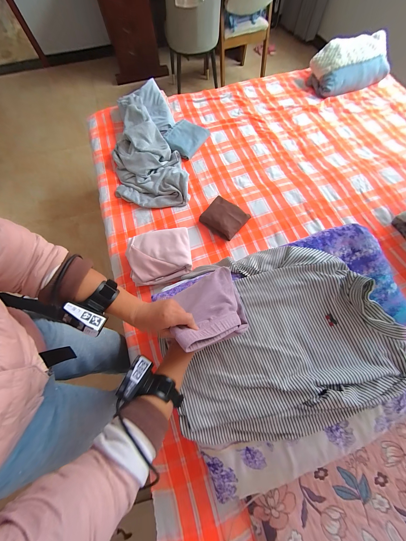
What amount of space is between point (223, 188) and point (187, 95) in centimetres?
78.2

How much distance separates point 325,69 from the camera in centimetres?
110.3

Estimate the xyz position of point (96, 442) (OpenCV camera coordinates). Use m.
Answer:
(-0.152, 0.248, 0.277)

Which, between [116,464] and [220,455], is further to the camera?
[220,455]

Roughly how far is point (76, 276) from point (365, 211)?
42.83 inches

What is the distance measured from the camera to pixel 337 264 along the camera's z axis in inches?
18.45

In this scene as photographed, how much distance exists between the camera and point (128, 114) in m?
1.048

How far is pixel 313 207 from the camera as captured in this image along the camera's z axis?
2.721 ft

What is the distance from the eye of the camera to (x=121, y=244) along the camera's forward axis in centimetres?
83.1

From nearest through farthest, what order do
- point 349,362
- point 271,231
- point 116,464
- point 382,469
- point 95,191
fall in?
point 116,464 → point 349,362 → point 382,469 → point 271,231 → point 95,191

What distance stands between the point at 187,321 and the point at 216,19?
229.1cm

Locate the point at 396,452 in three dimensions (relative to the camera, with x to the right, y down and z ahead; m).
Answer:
(0.495, 0.467, 0.490)

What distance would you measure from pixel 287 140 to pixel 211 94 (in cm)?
61.8

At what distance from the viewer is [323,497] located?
0.479 metres

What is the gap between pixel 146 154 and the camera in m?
0.938

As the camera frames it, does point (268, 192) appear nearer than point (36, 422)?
No

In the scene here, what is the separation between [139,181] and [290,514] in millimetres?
1231

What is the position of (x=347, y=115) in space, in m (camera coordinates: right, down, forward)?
(0.843, -0.900, 1.090)

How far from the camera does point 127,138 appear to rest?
0.986 metres

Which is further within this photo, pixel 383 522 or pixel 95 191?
pixel 95 191

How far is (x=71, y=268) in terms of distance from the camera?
31.6cm

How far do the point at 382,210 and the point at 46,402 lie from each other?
1288mm

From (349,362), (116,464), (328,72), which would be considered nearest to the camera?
(116,464)
